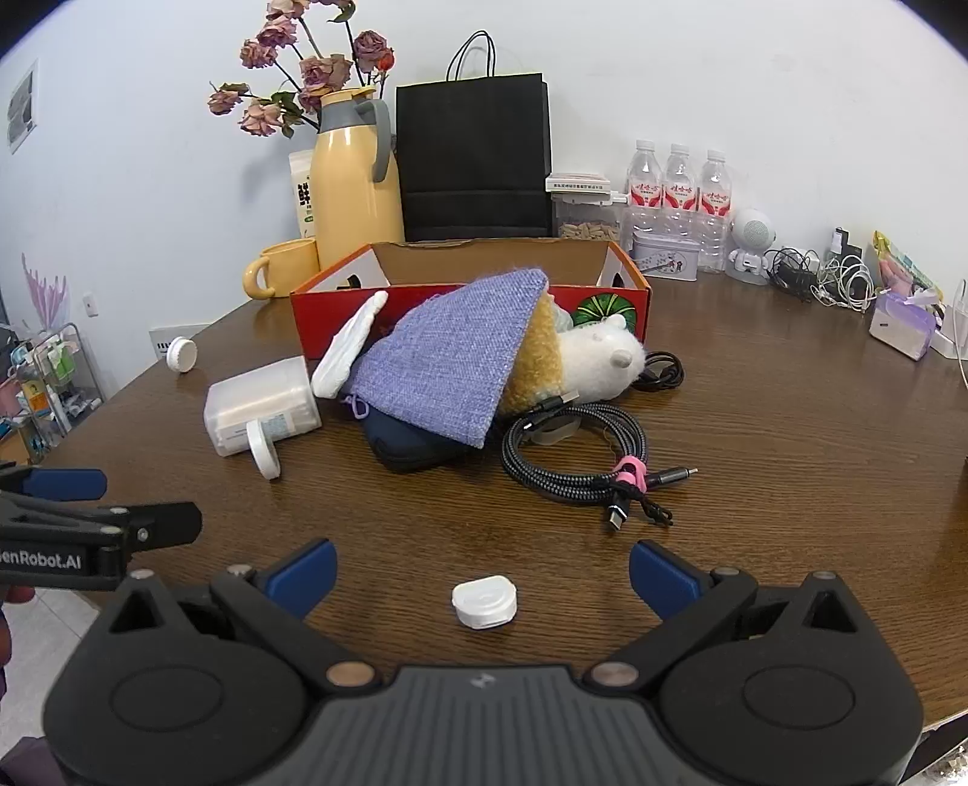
Question: Which side of the frame should the arm head for if it wants to avoid the translucent plastic box @ [260, 405]: left or right?
Answer: right

Question: Would the white disc mostly fit inside a crop of the image's right half?
Answer: no

Question: For someone looking through this camera's viewfinder, is the translucent plastic box @ [260, 405] on their left or right?
Answer: left

